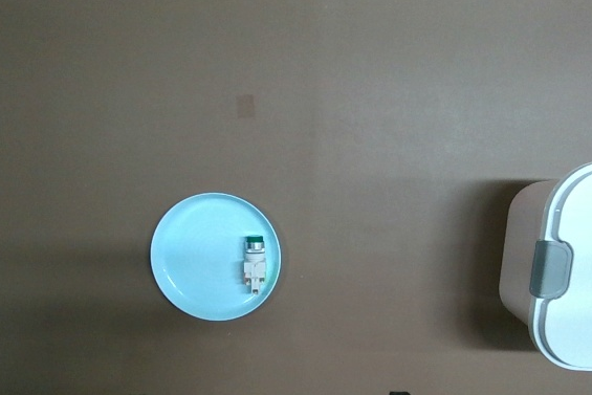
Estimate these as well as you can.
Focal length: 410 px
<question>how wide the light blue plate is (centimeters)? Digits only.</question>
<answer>18.8</answer>
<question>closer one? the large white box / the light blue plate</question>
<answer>large white box</answer>
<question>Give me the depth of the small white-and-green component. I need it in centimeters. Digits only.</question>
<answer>56.0</answer>
